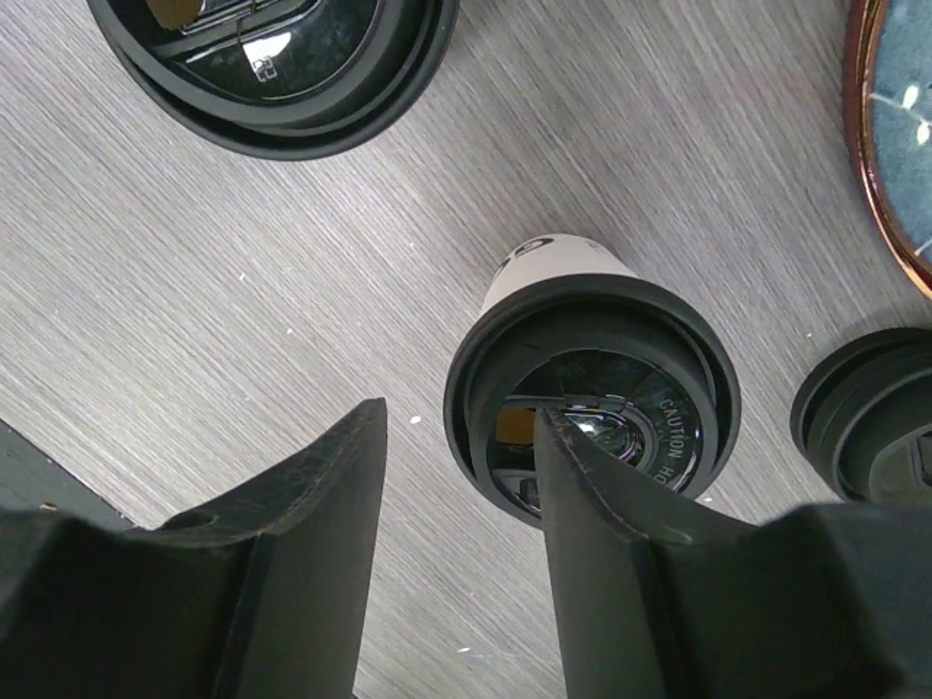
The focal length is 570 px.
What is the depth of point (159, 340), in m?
0.29
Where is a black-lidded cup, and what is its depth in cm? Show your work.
Pixel: (574, 335)
Edge pixels: (474, 325), (709, 483)
Size in the image = √((709 − 474)² + (483 − 325)²) = 283 px
Actual size ≈ 8.2 cm
Depth = focal length × actual size ÷ size in the image = 570 × 8.2 ÷ 283 = 16.5 cm
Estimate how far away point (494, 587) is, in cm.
36.0
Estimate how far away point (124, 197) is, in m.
0.26
